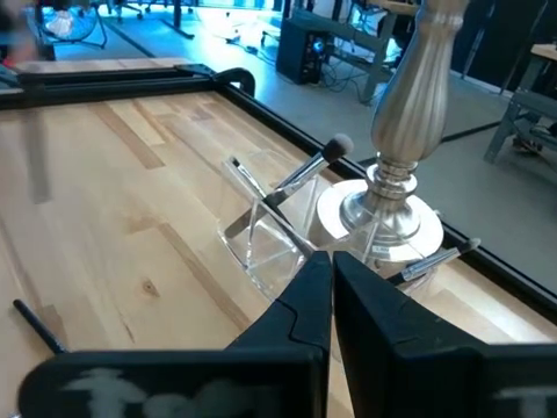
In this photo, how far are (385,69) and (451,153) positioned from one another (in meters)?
1.019

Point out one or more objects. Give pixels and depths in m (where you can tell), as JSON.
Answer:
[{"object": "clear holder", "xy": [270, 237]}, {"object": "silvery stem", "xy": [397, 221], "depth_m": 0.343}]

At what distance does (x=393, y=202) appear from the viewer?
338mm

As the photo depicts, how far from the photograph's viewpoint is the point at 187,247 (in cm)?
34.7

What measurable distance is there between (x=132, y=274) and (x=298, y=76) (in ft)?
10.774

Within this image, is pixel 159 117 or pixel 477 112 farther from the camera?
pixel 477 112

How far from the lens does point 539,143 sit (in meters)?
2.618

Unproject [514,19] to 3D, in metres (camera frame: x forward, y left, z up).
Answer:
(3.766, -2.494, 2.003)

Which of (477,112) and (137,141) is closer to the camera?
(137,141)

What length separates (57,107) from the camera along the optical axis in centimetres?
52.7

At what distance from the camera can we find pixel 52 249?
0.323m

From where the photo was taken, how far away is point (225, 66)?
3359 mm

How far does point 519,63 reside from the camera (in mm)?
3830

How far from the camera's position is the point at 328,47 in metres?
3.337

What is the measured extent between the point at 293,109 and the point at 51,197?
2.582 meters

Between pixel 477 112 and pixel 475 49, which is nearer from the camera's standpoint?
pixel 477 112

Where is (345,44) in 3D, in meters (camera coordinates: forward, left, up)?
(3.466, -0.628, 1.536)

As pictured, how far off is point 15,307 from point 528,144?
3469mm
